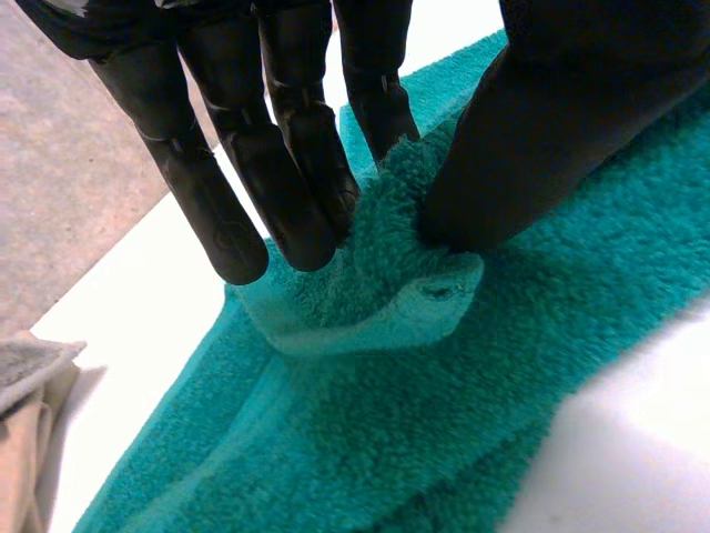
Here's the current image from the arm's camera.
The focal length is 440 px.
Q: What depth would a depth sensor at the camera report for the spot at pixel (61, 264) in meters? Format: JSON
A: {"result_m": 0.513}
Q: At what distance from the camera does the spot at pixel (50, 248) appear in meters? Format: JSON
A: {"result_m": 0.504}
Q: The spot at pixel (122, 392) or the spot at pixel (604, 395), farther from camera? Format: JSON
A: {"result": "spot at pixel (122, 392)"}
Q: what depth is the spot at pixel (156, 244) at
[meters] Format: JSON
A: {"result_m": 0.425}
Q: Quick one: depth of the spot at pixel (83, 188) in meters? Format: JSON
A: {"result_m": 0.516}
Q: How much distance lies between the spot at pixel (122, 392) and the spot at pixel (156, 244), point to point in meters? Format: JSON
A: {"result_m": 0.206}
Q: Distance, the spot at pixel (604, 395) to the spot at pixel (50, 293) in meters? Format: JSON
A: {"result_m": 0.584}
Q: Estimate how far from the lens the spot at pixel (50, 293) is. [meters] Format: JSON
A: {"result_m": 0.510}
